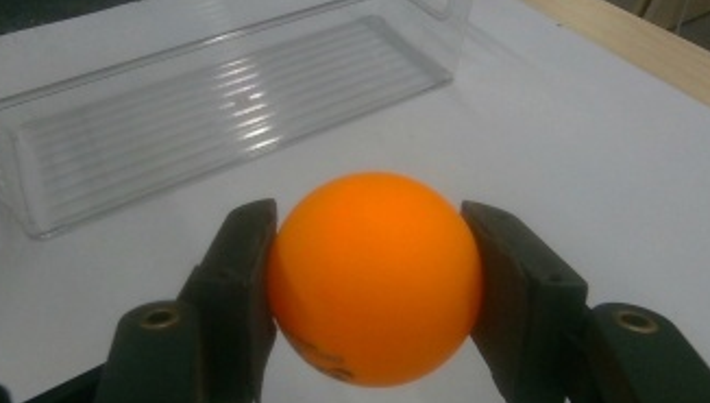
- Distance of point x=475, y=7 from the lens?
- 14.2 in
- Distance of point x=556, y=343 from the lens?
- 2.8 in
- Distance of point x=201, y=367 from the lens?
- 2.3 in
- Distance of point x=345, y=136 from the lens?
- 10.5 in
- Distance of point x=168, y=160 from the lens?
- 9.7 in
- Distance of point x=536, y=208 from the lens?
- 9.4 in
